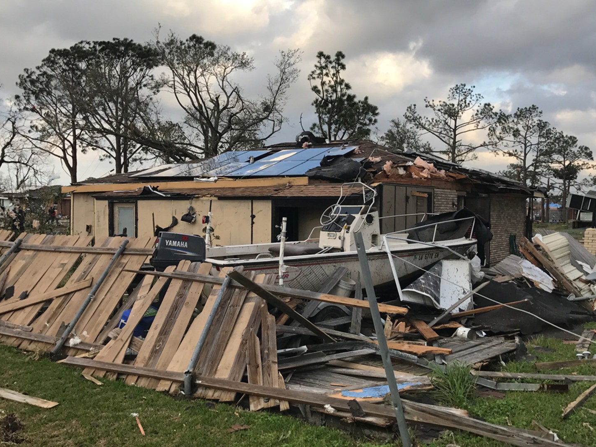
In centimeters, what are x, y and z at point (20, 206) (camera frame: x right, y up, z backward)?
(-1438, 87, -2667)

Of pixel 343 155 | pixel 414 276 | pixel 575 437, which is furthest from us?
pixel 343 155

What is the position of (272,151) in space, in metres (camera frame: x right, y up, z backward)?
(-0.79, 2.23, -15.52)

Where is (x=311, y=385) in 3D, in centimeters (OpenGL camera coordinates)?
(13, -159, -489)

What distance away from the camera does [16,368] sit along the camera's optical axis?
18.2 ft

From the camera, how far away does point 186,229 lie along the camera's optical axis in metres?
12.2

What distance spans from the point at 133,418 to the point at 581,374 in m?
4.48

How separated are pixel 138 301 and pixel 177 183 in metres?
7.63

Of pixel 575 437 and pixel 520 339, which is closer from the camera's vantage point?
pixel 575 437

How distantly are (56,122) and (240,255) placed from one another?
89.5ft

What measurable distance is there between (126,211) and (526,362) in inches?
444

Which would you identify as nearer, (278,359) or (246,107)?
(278,359)

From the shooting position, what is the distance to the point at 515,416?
4.13 m

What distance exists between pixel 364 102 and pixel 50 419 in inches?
1070

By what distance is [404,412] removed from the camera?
12.9 ft

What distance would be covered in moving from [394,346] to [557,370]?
5.84ft

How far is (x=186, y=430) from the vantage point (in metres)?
4.07

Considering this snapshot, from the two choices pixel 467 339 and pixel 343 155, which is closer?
pixel 467 339

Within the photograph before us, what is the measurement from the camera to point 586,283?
9691 millimetres

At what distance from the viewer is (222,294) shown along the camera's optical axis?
5.23 metres

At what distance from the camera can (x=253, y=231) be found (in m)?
11.0

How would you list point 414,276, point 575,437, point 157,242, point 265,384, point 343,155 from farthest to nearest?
point 343,155
point 414,276
point 157,242
point 265,384
point 575,437

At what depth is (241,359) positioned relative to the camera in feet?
16.0
